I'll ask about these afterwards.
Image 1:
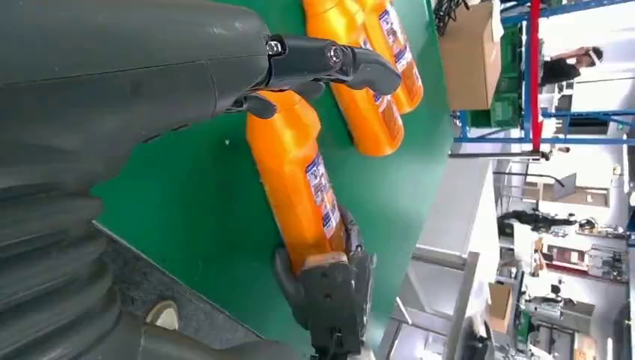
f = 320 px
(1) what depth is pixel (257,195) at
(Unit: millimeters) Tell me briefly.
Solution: 378 millimetres.
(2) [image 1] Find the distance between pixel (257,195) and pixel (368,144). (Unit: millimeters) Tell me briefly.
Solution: About 190 millimetres.
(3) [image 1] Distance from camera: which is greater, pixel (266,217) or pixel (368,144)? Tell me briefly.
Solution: Farther: pixel (368,144)
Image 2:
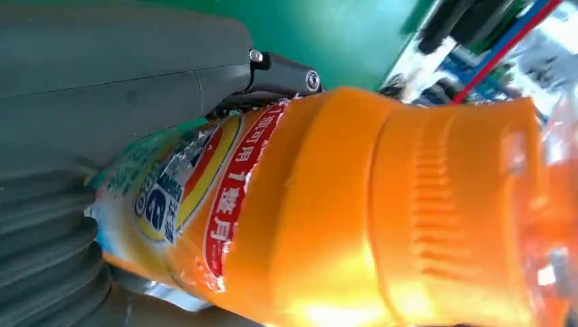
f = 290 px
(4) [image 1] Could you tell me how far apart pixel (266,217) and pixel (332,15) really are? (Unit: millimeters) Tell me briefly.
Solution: That's roughly 247 millimetres.
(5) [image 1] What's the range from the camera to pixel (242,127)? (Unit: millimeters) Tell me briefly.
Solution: Maybe 350 millimetres.
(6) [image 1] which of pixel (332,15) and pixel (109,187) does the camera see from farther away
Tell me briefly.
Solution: Looks like pixel (332,15).
